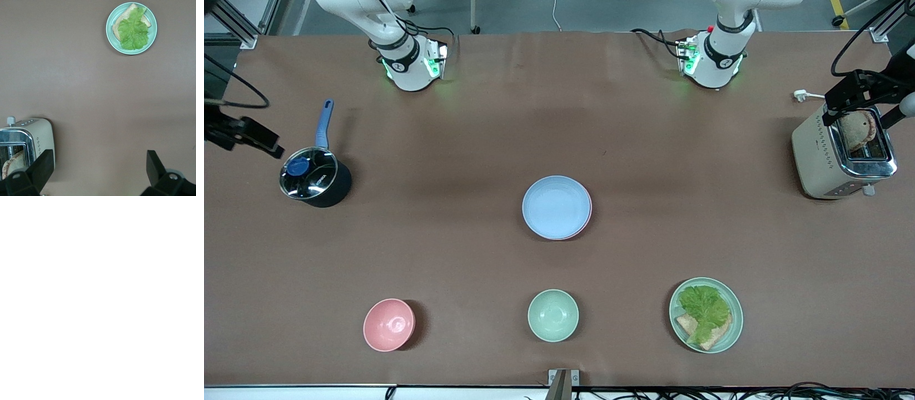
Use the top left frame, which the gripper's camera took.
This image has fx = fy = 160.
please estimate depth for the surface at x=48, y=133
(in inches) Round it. Around 25 inches
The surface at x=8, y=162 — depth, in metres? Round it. Around 0.50 metres
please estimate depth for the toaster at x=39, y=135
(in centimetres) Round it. Around 57 centimetres
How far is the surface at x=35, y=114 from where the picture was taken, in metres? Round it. Around 0.70 metres
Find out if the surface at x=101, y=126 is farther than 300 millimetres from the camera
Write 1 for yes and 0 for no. 1
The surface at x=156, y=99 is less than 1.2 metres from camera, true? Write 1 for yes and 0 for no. 1
